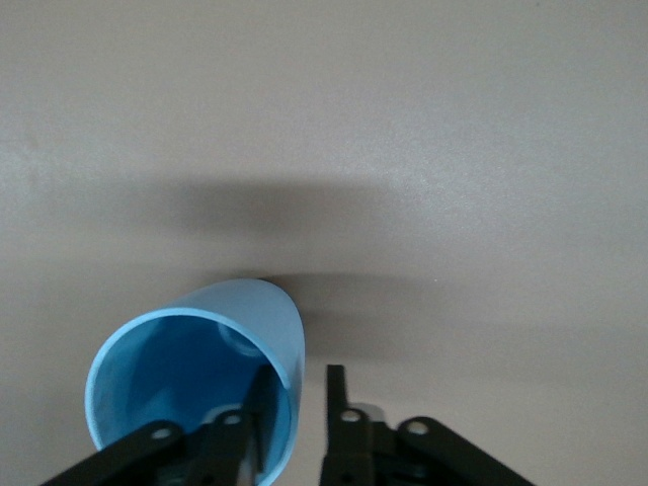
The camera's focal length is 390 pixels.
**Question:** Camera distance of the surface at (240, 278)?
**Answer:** around 23.4 cm

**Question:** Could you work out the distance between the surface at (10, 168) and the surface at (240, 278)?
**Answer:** around 16.1 cm

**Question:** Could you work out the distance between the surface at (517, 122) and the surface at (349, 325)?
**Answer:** around 15.3 cm

